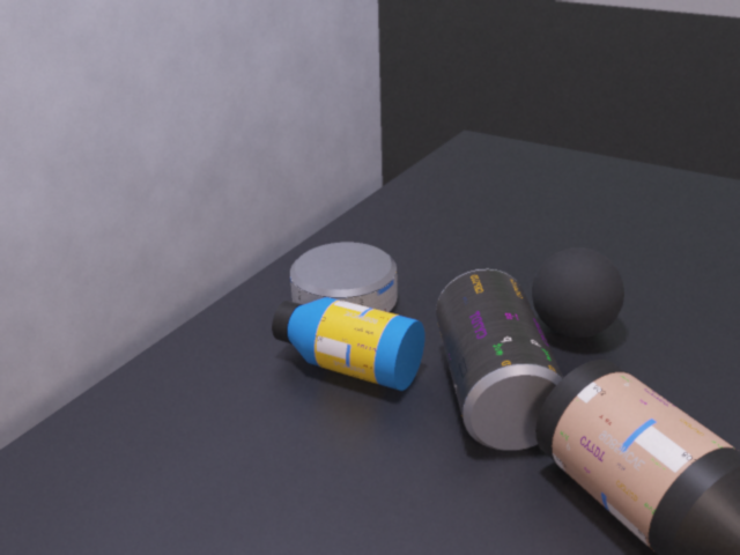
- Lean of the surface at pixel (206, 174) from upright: 0°
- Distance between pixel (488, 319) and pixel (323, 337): 12 centimeters
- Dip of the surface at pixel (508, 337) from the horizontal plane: 1°
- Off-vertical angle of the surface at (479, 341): 57°
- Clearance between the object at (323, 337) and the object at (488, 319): 1 centimeter
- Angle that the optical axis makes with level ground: 30°
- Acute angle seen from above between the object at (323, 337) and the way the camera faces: 61°
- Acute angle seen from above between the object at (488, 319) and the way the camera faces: 3°
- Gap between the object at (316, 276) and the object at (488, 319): 5 centimeters
